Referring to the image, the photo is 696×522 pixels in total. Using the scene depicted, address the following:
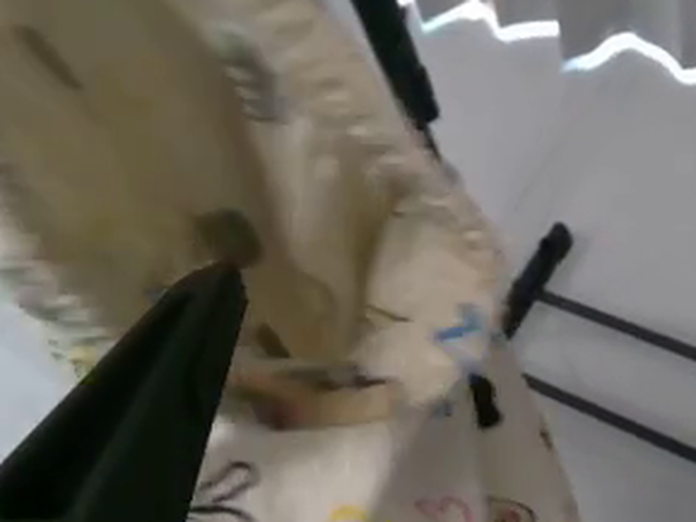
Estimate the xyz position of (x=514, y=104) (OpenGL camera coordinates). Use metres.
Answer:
(0.318, 0.301, -1.475)

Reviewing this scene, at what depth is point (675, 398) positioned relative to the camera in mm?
1041

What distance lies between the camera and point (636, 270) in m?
1.182

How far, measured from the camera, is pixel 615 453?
1.030 meters

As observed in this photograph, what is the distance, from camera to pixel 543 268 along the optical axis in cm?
122.8

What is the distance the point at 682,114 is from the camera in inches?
51.69

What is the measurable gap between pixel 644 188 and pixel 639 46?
0.279 metres

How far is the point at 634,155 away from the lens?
130.5cm

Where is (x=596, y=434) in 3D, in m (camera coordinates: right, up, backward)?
(0.350, -0.246, -1.056)

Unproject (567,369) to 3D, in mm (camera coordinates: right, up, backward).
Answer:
(328, -162, -1132)

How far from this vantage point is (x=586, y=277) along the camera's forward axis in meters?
1.211

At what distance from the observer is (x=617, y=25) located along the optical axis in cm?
135.3

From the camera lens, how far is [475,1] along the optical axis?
1.546 metres
